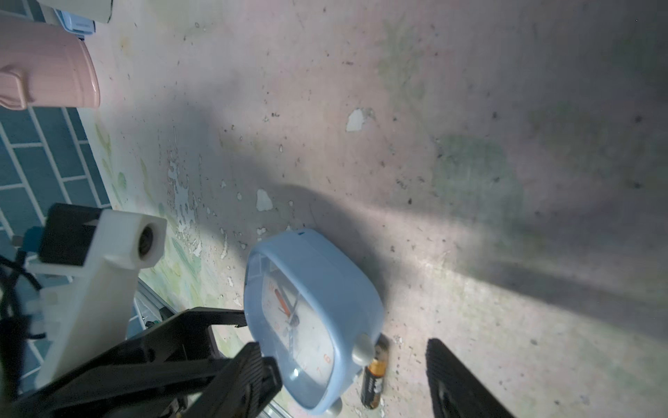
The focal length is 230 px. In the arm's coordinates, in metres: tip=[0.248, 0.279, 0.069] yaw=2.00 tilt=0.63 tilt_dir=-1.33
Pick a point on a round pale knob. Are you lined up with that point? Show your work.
Round pale knob: at (363, 349)
Where the gripper would land if lowered vertically: (394, 279)
Gap right in the picture ~ 0.001 m
Gap up in the picture ~ -0.018 m
Picture right, in the arm's axes = (cos(yaw), sin(yaw)) = (cos(2.00), sin(2.00)) = (-0.416, 0.909)
Picture up, in the arm's axes = (-sin(yaw), cos(yaw)) = (-0.909, -0.416)
Move = gap right * picture right + gap up * picture up = 0.001 * (-0.416, 0.909) + (-0.018) * (-0.909, -0.416) = (0.016, 0.008) m
New position = tip + move = (0.248, 0.279) + (0.016, 0.008) = (0.264, 0.287) m
Distance to move = sqrt(0.016**2 + 0.008**2) = 0.018 m
Lined up (within 0.02 m)? 0.018 < 0.02, so yes
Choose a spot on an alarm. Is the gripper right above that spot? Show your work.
Alarm: at (311, 299)
Where the gripper would land if lowered vertically: (394, 279)
Gap right in the picture ~ -0.023 m
Gap up in the picture ~ 0.005 m, ignoring height (the point only appears below the landing spot because of the viewpoint)
Picture right, in the arm's axes = (cos(yaw), sin(yaw)) = (cos(2.00), sin(2.00)) = (-0.416, 0.909)
Picture up, in the arm's axes = (-sin(yaw), cos(yaw)) = (-0.909, -0.416)
Move = gap right * picture right + gap up * picture up = -0.023 * (-0.416, 0.909) + 0.005 * (-0.909, -0.416) = (0.005, -0.023) m
New position = tip + move = (0.248, 0.279) + (0.005, -0.023) = (0.253, 0.256) m
Distance to move = sqrt(0.005**2 + (-0.023)**2) = 0.024 m
Lined up (within 0.02 m)? 0.024 >= 0.02, so no
